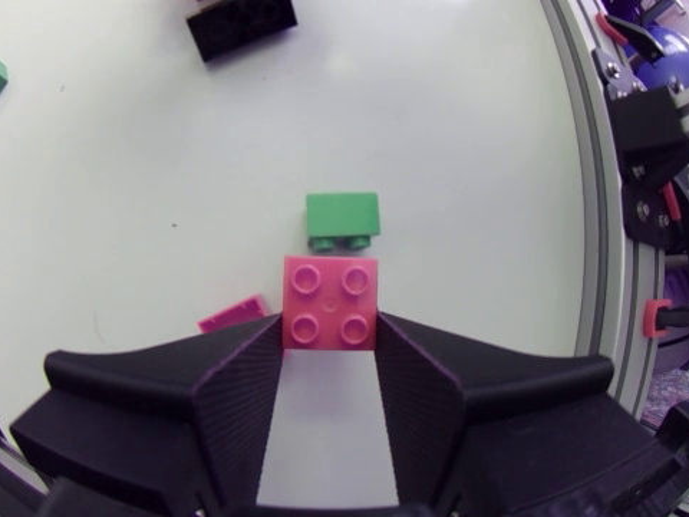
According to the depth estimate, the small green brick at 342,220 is 0.138 metres from the camera.
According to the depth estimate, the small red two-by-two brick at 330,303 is 0.107 metres from the camera.
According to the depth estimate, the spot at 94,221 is 0.149 metres from the camera.
